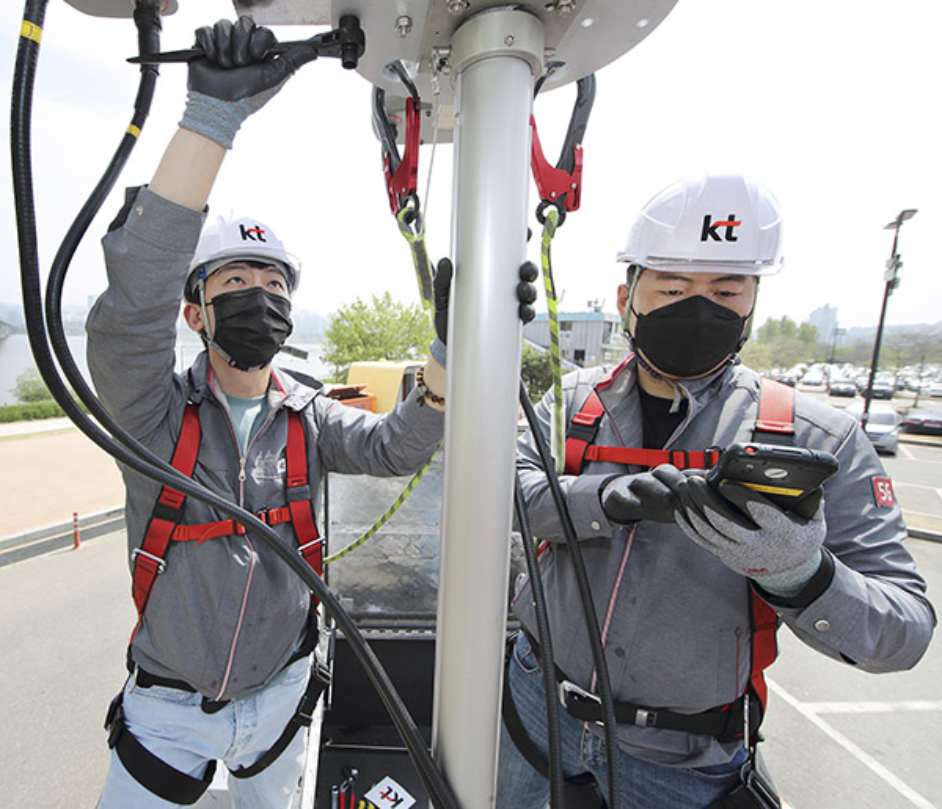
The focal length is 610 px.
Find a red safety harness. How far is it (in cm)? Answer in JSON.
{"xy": [694, 461], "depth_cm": 100.7}
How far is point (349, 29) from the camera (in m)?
0.696
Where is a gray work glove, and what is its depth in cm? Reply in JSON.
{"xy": [748, 530], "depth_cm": 76.8}
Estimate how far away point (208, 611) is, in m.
1.151
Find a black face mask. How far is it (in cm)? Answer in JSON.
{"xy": [690, 336], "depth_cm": 100.0}
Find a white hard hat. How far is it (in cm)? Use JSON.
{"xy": [708, 228], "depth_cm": 98.7}
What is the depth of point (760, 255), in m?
0.994
